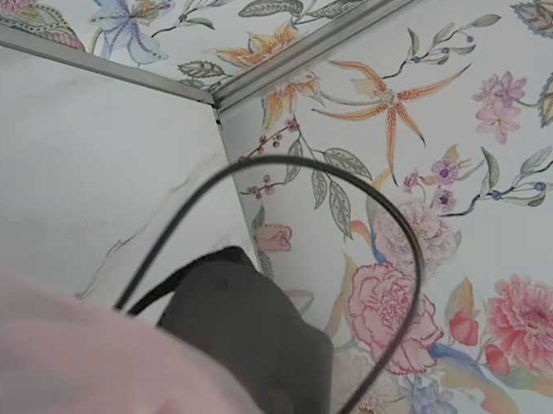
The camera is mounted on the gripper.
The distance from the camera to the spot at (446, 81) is 82 cm.
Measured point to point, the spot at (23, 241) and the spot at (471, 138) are 61 cm apart.
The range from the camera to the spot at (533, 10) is 76 cm.
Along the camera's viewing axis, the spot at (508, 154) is 79 cm out.
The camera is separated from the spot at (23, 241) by 52 cm.
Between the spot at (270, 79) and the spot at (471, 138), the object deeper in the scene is the spot at (270, 79).
